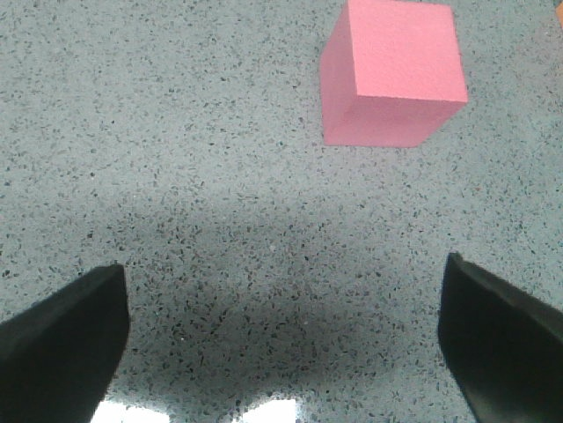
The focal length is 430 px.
I'd like the distance from the camera to the surface at 81,392. A rough figure will do.
Answer: It's about 8 cm away.
Range to the surface at 369,246? A rough figure will do.
Answer: The surface at 369,246 sits about 25 cm away.
Of the pinkish-red cube located at 391,71 and the surface at 389,184, which one is farther from the camera?
Answer: The surface at 389,184 is more distant.
What is the true 3D distance from the surface at 417,359 to the pinkish-red cube located at 391,71? A rough figure will do.
Answer: About 15 cm.
What's the depth of the surface at 53,275 in this frame? A rough figure will do.
Answer: Roughly 21 cm from the viewpoint.
